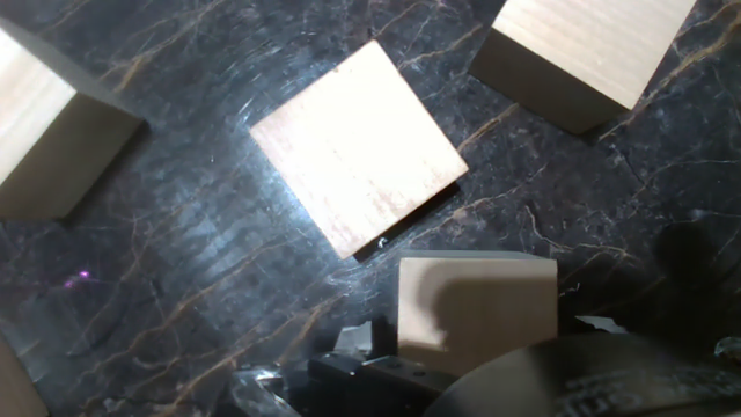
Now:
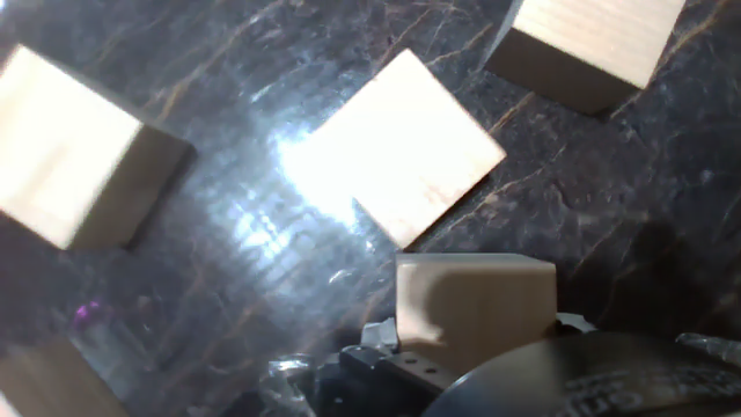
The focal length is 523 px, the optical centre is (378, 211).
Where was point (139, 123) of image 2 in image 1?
[72, 90]
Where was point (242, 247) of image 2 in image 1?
[185, 236]
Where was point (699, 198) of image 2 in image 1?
[687, 239]
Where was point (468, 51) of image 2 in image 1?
[453, 52]
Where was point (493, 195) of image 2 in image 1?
[462, 210]
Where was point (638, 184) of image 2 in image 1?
[620, 216]
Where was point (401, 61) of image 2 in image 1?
[366, 53]
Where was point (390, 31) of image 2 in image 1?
[372, 23]
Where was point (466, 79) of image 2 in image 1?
[447, 82]
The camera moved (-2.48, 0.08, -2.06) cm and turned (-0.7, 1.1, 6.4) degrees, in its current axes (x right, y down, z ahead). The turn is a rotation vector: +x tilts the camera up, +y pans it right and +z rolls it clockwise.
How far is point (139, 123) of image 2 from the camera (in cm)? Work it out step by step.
Match in image 1: (72, 90)
Lens distortion: small
Without the rotation = (72, 90) rotated by (0.7, -1.1, -6.4) degrees = (45, 118)
Disparity in x = 45 - 139 = -94 px
Pixels from centre = 45 - 378 = -333 px
Depth = (focal length * move right - pixels from centre * move ahead) / disparity = (523 * (-2.48) - (-333) * (-2.06)) / (-94) = (-1297.04 - 685.98) / (-94) = -1983.02 / (-94) = 21.1 cm
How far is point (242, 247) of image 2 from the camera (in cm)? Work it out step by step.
Match in image 1: (185, 236)
Lens distortion: small
Without the rotation = (185, 236) rotated by (0.7, -1.1, -6.4) degrees = (177, 252)
Disparity in x = 177 - 242 = -65 px
Pixels from centre = 177 - 378 = -201 px
Depth = (focal length * move right - pixels from centre * move ahead) / disparity = (523 * (-2.48) - (-201) * (-2.06)) / (-65) = (-1297.04 - 414.06) / (-65) = -1711.1 / (-65) = 26.3 cm
